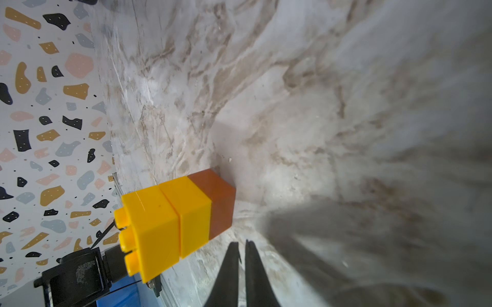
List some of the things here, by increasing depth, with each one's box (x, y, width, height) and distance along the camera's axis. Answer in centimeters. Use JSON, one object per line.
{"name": "yellow toy block", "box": [114, 186, 66, 96], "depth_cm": 8.2}
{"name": "yellow toy block", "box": [158, 177, 54, 81], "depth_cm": 9.7}
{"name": "brown toy block", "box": [188, 169, 48, 71], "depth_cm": 11.0}

